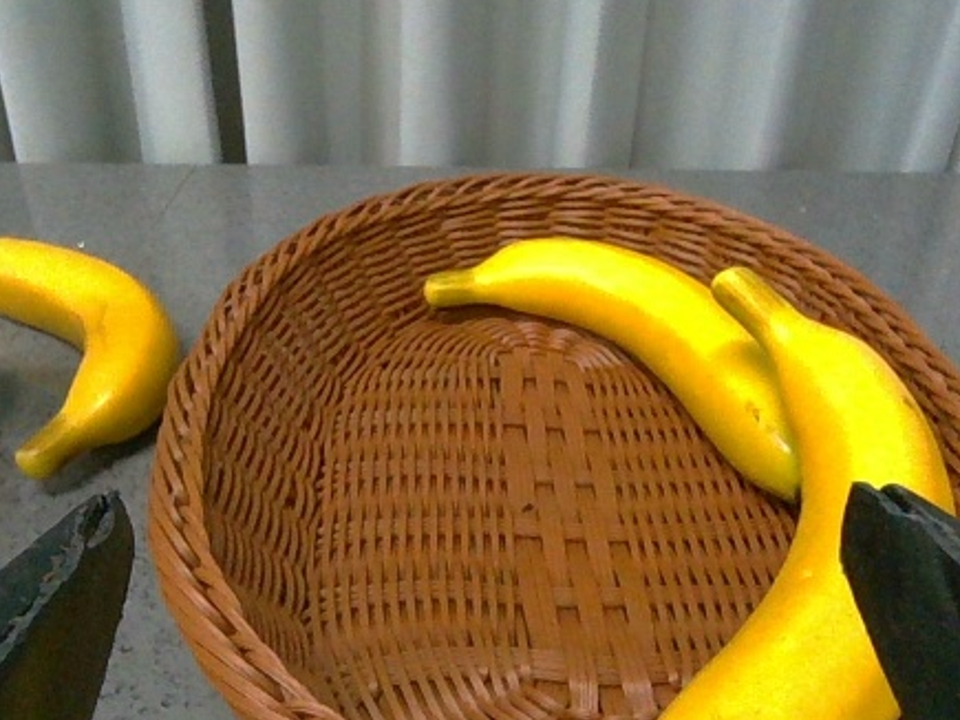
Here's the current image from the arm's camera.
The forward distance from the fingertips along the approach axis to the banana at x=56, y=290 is 11 in.
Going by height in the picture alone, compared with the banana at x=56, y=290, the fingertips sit lower.
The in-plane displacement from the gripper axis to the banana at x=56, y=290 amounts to 6 in left and 5 in down.
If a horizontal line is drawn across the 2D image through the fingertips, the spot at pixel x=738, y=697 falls below it.
